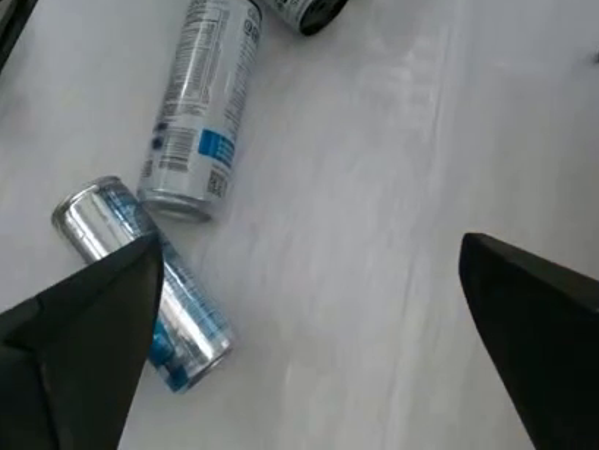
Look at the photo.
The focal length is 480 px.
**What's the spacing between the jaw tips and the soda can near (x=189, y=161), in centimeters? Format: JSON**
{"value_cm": 19.6}

